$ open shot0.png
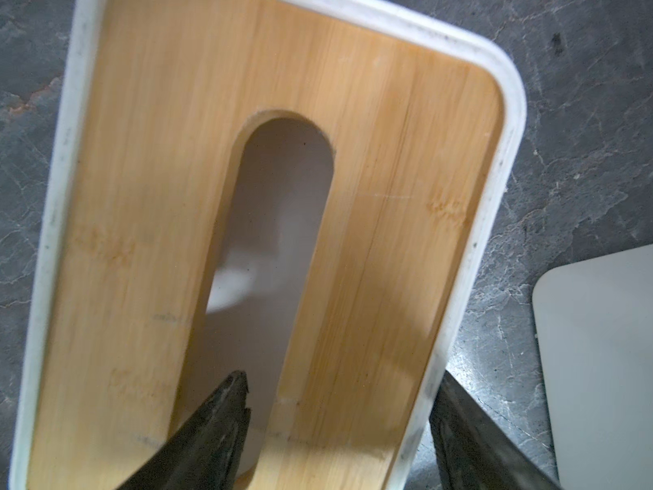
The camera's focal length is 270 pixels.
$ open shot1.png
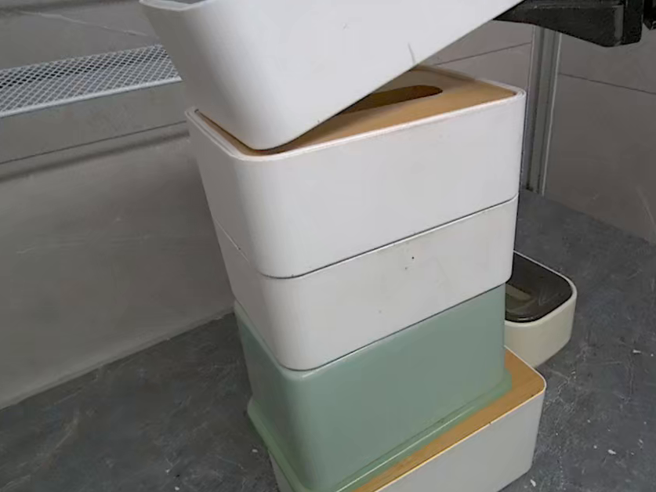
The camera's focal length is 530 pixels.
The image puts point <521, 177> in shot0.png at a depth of 12.9cm.
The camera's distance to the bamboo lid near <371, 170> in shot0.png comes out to 7.7cm.
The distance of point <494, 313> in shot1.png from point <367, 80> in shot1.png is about 18.6cm.
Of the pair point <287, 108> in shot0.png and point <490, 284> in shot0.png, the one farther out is point <490, 284> in shot0.png.
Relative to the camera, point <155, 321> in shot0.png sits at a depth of 8.7cm.
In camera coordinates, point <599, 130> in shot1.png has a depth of 84.0cm.
